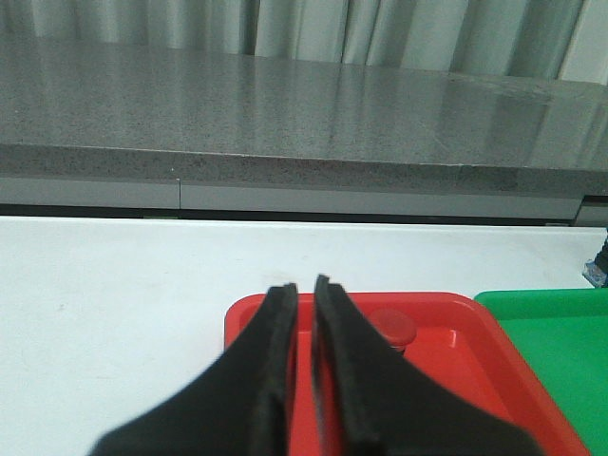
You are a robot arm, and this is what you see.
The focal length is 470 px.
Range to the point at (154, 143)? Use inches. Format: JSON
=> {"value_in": 23.0}
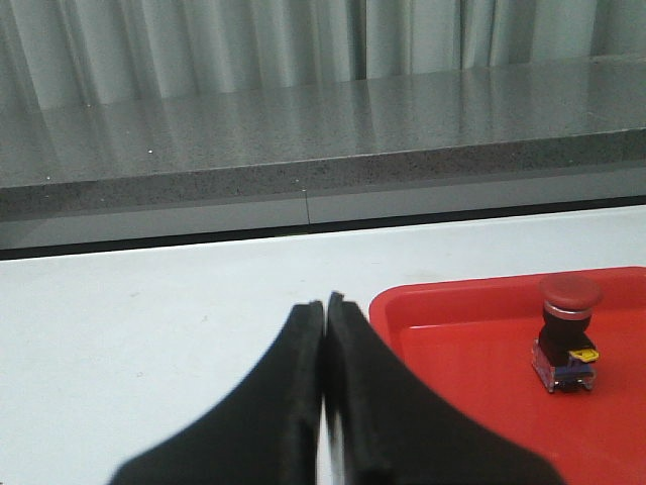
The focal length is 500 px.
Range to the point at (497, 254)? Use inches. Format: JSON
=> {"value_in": 21.5}
